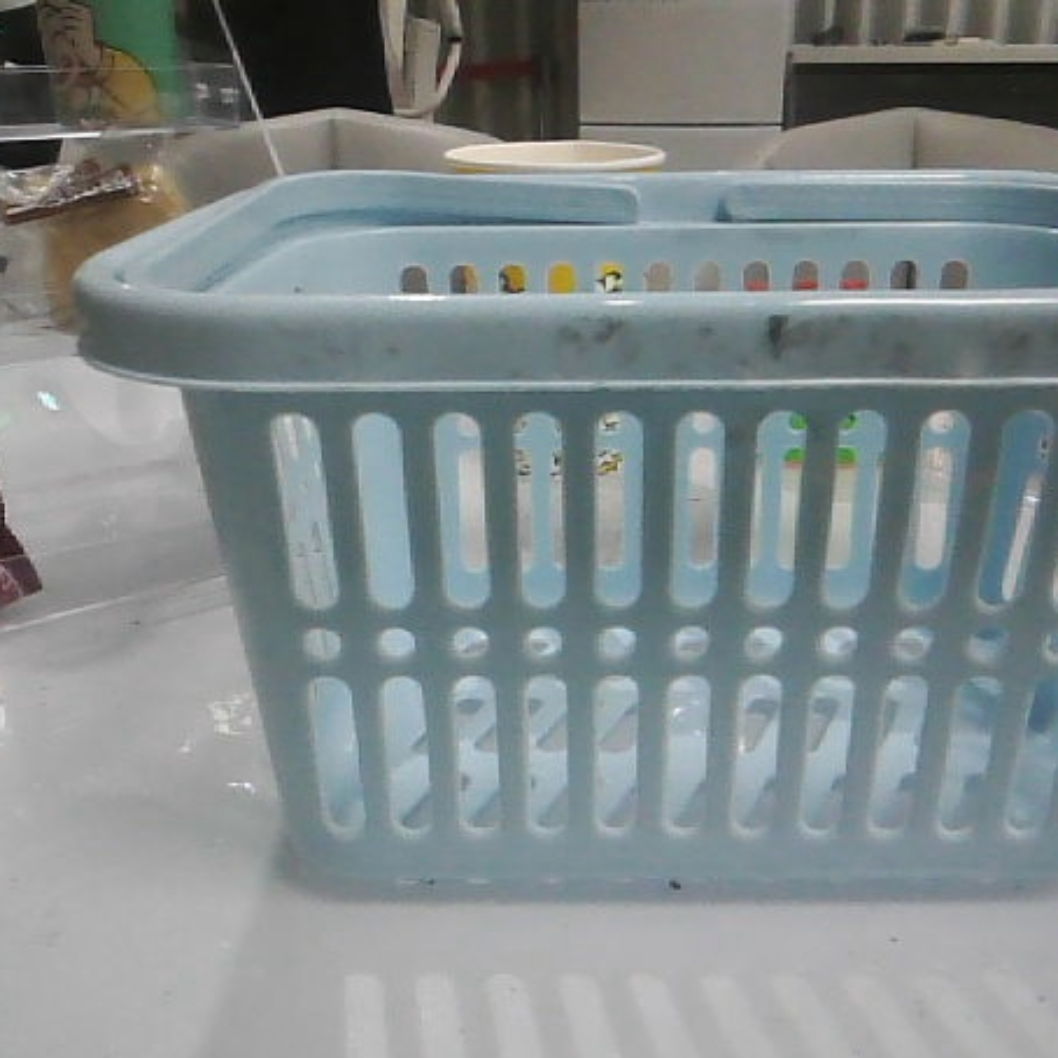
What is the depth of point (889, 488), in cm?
27.3
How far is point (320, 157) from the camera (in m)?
1.137
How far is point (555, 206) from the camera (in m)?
0.442
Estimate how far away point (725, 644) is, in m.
0.295
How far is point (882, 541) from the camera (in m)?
0.280
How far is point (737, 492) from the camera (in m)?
0.275
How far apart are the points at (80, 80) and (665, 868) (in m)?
0.514
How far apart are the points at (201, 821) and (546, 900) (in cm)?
12.1
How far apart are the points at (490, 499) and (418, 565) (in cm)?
2.6
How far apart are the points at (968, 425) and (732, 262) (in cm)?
19.9
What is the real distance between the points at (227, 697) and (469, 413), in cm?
22.9
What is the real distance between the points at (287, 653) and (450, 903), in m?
0.095
